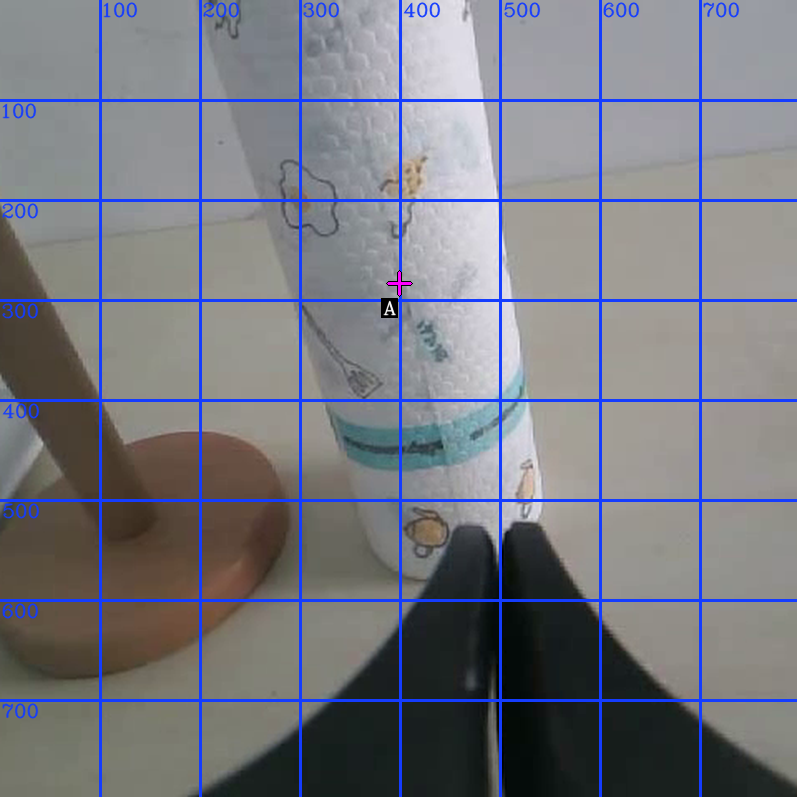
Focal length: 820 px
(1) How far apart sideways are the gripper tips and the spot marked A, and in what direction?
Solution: Left 3 cm.
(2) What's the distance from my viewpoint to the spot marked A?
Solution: 27 cm.
